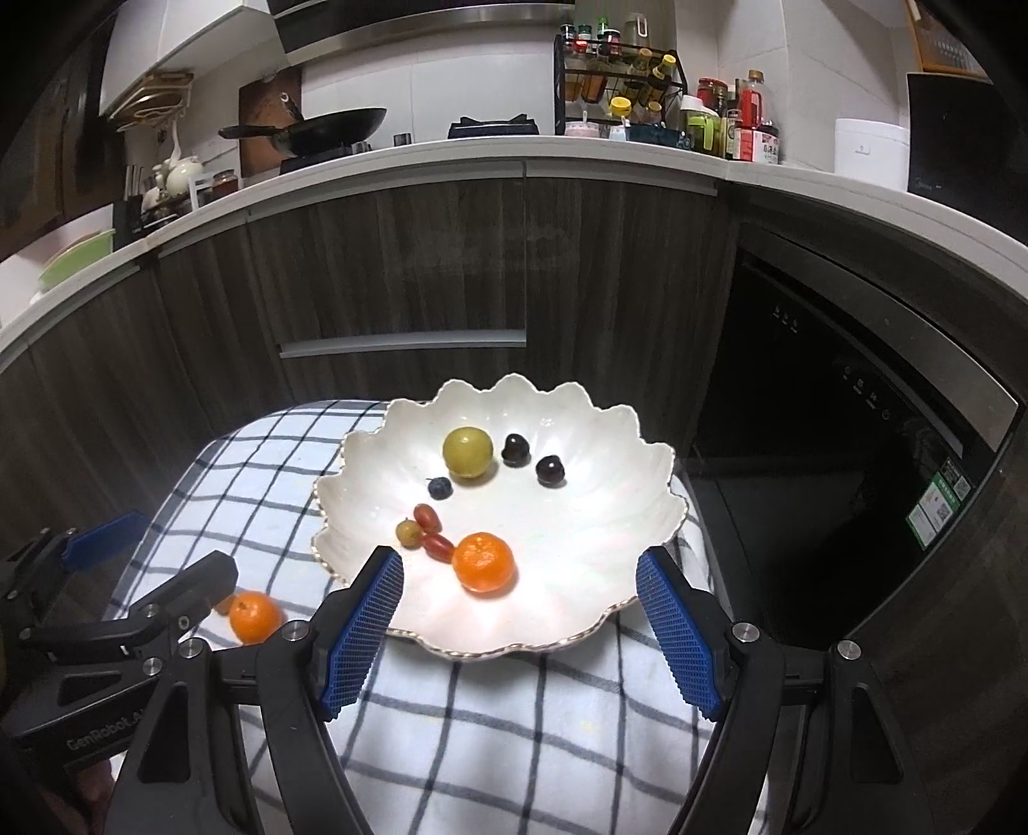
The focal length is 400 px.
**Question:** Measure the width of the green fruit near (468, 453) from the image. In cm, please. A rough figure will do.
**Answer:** 5 centimeters.

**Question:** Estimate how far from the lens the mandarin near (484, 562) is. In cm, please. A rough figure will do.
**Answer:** 27 centimeters.

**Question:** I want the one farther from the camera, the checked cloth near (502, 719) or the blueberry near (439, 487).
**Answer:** The blueberry.

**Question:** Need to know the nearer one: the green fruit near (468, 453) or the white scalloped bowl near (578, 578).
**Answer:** The white scalloped bowl.

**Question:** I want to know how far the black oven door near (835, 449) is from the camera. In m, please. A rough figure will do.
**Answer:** 0.39 meters.

